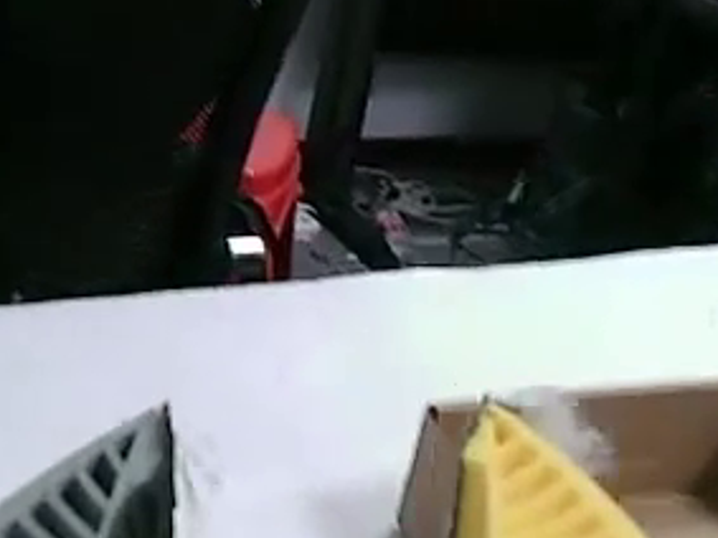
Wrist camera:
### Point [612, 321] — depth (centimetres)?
54.5 centimetres

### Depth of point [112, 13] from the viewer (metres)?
0.516 metres

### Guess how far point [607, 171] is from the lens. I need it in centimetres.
177.7 centimetres

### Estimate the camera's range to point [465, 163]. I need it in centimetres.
213.4 centimetres

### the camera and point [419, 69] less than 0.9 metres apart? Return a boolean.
False

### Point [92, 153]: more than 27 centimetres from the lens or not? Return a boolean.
True

